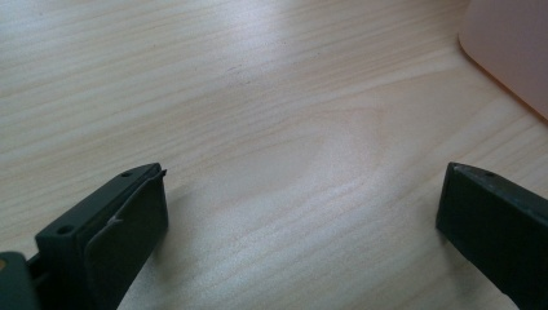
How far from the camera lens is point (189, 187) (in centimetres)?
10.4

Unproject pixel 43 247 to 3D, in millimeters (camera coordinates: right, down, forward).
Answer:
(-44, 18, 53)

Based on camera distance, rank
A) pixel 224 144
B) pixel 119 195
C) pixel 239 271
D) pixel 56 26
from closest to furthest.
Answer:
pixel 119 195, pixel 239 271, pixel 224 144, pixel 56 26

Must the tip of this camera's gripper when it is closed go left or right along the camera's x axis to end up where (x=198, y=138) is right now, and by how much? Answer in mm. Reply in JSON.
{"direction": "left", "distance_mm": 40}

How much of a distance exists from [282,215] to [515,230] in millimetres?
63

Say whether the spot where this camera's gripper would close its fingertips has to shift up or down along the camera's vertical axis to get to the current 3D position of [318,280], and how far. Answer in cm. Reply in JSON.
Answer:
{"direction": "down", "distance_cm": 3.3}

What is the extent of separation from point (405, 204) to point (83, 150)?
0.409 ft

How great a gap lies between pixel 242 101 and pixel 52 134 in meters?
0.078

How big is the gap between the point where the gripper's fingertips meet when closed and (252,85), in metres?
0.044

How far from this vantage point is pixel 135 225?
7.0 centimetres

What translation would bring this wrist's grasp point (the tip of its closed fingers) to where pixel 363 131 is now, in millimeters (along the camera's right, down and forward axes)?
(27, -17, 1)

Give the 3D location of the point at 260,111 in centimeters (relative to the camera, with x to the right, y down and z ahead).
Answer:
(-0.6, -1.8, 11.9)

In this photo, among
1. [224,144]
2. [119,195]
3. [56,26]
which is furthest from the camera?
[56,26]

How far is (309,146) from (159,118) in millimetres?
63

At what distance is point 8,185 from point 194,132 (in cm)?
7.0

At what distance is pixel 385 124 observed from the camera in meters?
0.116

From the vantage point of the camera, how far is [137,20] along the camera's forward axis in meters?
0.143

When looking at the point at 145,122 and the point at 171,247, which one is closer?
the point at 171,247

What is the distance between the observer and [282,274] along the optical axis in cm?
9.1

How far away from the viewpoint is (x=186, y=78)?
0.414 feet

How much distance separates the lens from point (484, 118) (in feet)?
0.388

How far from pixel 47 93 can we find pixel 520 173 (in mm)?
198

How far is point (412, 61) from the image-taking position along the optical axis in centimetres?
13.2

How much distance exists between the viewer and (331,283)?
0.090 m

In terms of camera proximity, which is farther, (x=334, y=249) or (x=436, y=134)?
(x=436, y=134)

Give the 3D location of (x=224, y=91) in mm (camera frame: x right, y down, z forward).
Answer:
(-22, -28, 123)

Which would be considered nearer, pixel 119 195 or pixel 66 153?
pixel 119 195
